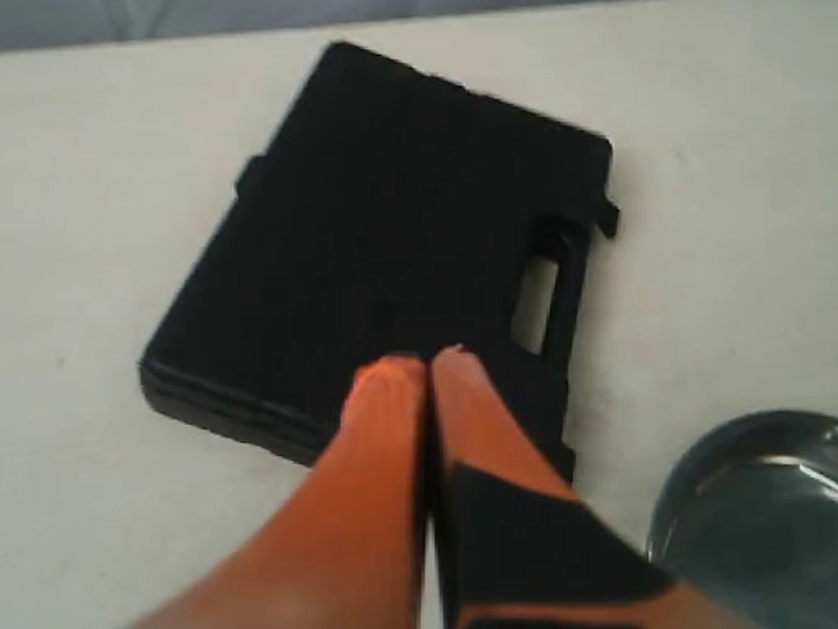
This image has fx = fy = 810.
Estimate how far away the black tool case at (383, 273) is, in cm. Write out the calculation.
True size ≈ 21.8 cm
Opposite edges: (226, 217), (570, 340)
Apparent size = sqrt((570 - 226)^2 + (340 - 217)^2) = 365 px
Distance from the camera = focal length * true size / apparent size = 810 * 21.8 / 365 = 48.4 cm
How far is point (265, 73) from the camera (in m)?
0.602
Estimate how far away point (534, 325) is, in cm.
51.6
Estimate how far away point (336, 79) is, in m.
0.574
